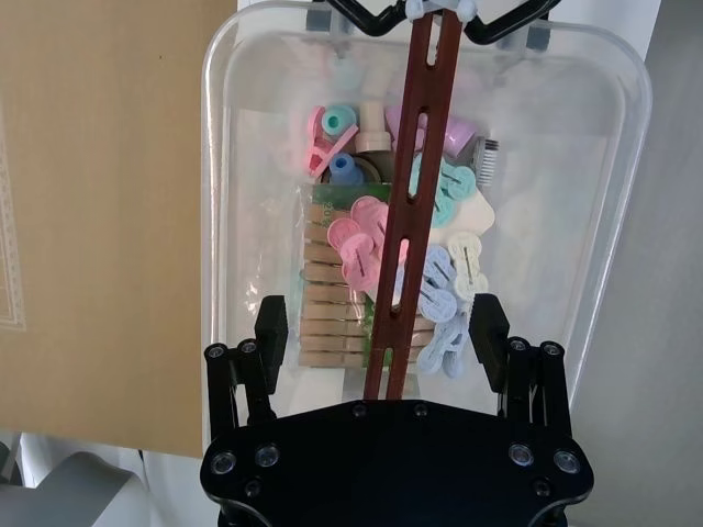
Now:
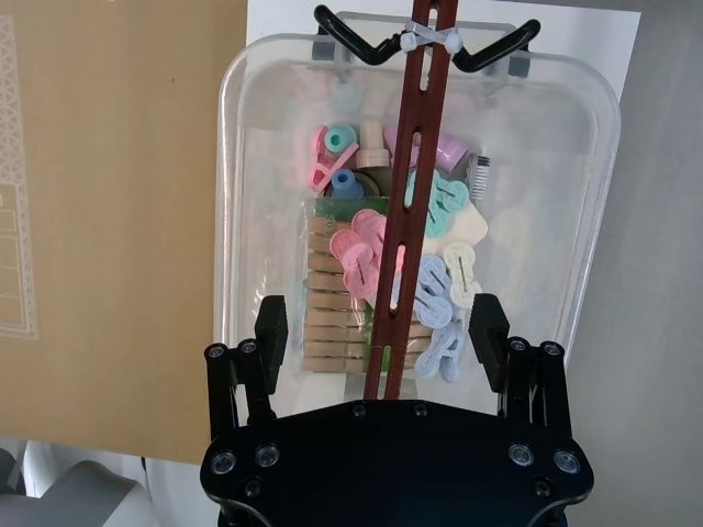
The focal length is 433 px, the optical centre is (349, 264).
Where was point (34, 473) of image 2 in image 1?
[30, 463]
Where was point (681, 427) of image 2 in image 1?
[686, 415]
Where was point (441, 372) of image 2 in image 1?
[443, 368]
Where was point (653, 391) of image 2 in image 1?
[658, 379]
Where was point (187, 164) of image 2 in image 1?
[176, 147]
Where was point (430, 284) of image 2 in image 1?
[433, 276]
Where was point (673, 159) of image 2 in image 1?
[688, 142]
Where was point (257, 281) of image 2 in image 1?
[250, 273]
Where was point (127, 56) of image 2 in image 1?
[110, 31]
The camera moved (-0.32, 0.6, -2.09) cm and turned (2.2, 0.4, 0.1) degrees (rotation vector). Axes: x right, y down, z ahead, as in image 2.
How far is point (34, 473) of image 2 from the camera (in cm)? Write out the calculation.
Same point in image 1: (30, 463)
Lens distortion: small
Corrected for the turn = (30, 463) rotated by (-2.2, -0.4, -0.1) degrees = (20, 485)
Shift in x = 20 - 34 = -14 px
Pixels from centre = 20 - 349 = -329 px
Depth = (focal length * move right - pixels from centre * move ahead) / shift = (433 * (-0.32) - (-329) * (-2.09)) / (-14) = (-138.56 - 687.61) / (-14) = -826.17 / (-14) = 59.0 cm
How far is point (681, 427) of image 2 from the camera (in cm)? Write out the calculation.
Same point in image 1: (686, 415)
Lens distortion: small
Corrected for the turn = (686, 415) rotated by (-2.2, -0.4, -0.1) degrees = (686, 432)
Shift in x = 686 - 681 = 5 px, too small to triangulate
Estimated depth: about 105.8 cm
